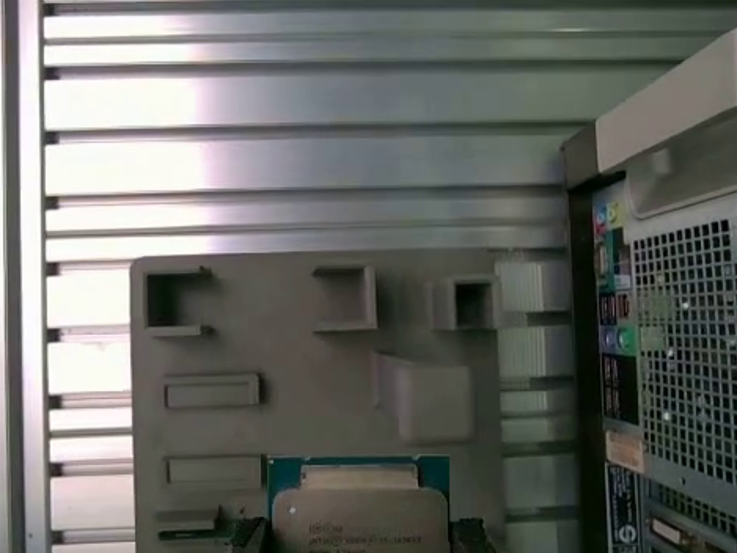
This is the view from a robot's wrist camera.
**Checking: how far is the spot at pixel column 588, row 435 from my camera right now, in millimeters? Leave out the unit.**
372

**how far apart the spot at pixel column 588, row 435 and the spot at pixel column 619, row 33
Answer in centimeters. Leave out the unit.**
25.1

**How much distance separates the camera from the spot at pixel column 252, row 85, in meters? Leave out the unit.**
0.380

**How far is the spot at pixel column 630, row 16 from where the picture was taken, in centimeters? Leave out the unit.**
41.0

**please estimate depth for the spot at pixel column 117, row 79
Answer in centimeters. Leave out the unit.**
37.1

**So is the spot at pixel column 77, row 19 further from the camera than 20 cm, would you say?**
Yes.

